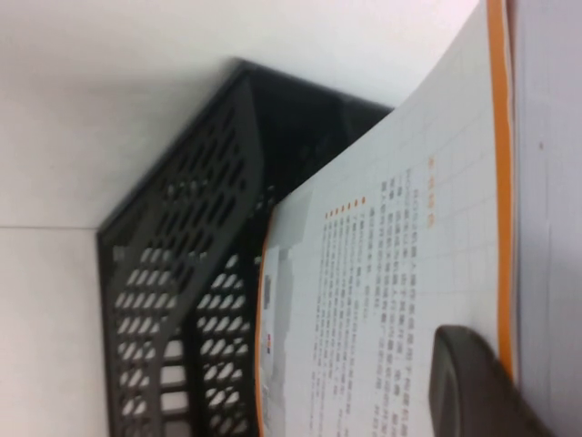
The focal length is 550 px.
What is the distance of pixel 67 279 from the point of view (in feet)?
1.743

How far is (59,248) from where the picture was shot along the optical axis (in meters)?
0.539

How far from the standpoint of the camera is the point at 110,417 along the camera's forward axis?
483 mm

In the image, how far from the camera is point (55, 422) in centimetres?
46.9

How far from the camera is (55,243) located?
540mm

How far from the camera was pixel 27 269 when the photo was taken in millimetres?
513

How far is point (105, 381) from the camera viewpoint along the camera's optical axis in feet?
1.661

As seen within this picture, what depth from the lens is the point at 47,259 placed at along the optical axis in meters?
0.528

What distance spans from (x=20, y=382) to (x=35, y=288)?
0.086 m

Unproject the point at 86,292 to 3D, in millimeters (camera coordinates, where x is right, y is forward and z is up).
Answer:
(-195, 536, -65)

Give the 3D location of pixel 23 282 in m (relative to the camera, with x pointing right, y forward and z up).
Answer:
(-0.241, 0.505, -0.052)

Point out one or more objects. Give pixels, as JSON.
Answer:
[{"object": "smooth printed cover", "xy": [409, 274]}]
